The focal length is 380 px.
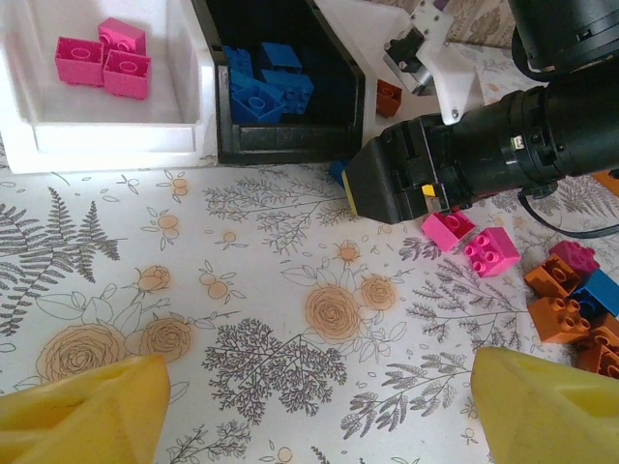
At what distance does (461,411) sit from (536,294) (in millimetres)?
146

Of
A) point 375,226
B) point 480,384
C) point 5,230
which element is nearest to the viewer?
point 480,384

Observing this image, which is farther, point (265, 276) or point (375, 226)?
point (375, 226)

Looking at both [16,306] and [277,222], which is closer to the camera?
[16,306]

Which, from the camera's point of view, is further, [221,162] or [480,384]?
[221,162]

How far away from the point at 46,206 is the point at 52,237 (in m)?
0.025

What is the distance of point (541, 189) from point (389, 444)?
175mm

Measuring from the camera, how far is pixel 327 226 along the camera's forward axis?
0.301 meters

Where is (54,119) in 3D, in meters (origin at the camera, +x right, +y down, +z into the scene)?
(-0.192, -0.084, 0.277)

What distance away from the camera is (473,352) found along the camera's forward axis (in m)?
0.273

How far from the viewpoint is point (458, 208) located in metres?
0.250

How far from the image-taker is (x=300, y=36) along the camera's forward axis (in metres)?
0.369

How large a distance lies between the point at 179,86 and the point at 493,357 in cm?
30.9

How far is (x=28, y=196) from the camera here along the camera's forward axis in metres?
0.237

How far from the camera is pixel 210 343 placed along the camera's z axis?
0.219 meters

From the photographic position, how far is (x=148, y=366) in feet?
0.278

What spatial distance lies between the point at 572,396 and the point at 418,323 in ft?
0.682

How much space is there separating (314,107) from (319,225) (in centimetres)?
12.6

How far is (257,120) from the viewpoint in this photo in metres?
0.303

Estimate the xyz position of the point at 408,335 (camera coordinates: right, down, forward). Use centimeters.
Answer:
(6.7, 7.3, 26.4)

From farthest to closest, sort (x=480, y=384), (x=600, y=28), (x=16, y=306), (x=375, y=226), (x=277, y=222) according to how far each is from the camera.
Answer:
(x=375, y=226) → (x=277, y=222) → (x=16, y=306) → (x=600, y=28) → (x=480, y=384)

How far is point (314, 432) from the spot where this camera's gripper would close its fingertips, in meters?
0.138

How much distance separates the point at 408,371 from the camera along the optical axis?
0.248m

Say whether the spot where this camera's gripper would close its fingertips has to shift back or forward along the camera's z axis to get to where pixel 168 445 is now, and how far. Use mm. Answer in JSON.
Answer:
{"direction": "forward", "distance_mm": 90}

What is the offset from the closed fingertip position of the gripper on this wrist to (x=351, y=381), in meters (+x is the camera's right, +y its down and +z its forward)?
(0.022, 0.058, 0.138)

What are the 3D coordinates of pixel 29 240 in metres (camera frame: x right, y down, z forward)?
(-0.169, 0.005, 0.222)

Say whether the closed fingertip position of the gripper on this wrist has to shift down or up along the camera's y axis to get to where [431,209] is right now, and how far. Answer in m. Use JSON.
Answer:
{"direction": "up", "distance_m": 0.050}
